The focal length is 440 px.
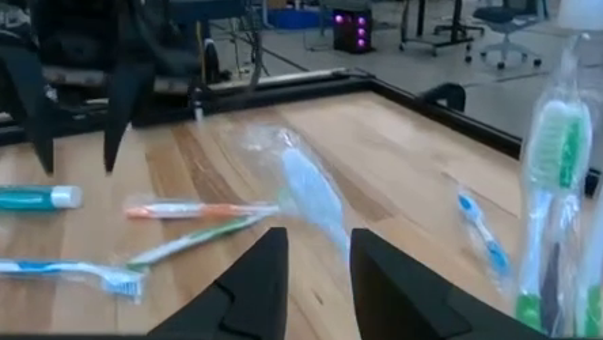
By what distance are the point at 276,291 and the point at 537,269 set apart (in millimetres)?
114

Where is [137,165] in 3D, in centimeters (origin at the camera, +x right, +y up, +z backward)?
(-19.9, 0.6, -52.6)

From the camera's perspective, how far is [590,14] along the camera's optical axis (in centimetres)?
553.6

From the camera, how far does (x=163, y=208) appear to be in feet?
1.368

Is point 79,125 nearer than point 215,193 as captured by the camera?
No

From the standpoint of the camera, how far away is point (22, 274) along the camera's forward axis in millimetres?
334

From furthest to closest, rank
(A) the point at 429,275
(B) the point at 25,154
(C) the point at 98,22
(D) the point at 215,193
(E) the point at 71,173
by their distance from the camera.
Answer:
(B) the point at 25,154, (E) the point at 71,173, (D) the point at 215,193, (C) the point at 98,22, (A) the point at 429,275

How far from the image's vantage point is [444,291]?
7.3cm

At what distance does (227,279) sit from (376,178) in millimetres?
420

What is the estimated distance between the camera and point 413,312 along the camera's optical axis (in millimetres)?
68

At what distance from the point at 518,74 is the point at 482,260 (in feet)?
13.730

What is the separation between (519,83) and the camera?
12.414 ft

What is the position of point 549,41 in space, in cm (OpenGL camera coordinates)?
(275.7, 143.3, -504.8)

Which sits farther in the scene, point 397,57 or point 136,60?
point 397,57

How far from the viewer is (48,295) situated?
31.6cm

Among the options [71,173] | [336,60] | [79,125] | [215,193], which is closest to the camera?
[215,193]

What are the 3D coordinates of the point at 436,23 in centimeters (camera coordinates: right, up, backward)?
(160.5, 174.4, -534.9)

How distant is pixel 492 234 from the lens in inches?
15.01

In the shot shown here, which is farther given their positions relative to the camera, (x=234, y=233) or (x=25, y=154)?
(x=25, y=154)

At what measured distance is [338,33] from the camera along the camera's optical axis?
5.152 m

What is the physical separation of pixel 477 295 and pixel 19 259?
36.5cm

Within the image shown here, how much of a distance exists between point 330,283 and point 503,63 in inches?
181.90

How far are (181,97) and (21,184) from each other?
0.252 meters
